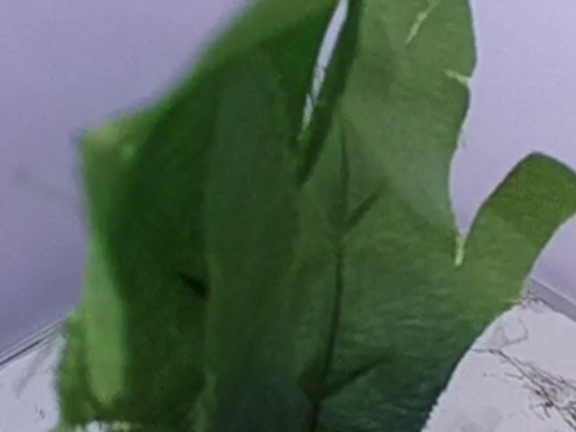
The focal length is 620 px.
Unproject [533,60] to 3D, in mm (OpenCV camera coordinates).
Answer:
(194, -125, 454)

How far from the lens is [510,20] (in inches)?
17.91

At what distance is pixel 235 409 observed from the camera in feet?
0.23

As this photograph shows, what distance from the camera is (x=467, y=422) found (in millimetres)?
442

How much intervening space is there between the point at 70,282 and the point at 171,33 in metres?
0.30

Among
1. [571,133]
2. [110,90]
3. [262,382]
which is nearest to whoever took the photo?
[262,382]

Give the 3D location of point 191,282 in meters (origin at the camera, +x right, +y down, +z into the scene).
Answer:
(-0.011, 0.007, 0.067)

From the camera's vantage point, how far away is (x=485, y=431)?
432 millimetres

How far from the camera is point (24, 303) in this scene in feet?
2.11

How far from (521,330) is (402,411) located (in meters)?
0.47

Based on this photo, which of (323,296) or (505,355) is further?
(505,355)

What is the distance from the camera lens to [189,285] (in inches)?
2.63

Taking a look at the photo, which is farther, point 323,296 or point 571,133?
point 571,133

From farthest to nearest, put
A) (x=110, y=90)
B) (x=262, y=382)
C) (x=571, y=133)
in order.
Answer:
(x=110, y=90) > (x=571, y=133) > (x=262, y=382)

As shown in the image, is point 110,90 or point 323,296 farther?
point 110,90

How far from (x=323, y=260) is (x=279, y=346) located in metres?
0.01

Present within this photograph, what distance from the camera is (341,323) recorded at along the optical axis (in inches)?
2.91

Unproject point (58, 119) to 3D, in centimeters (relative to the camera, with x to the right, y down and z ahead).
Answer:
(-23.1, -10.1, 59.2)

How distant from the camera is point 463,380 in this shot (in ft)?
1.55

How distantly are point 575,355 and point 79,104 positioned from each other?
52.1 cm

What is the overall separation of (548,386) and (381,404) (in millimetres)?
437

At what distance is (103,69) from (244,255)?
0.58m

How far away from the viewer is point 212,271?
0.07 meters
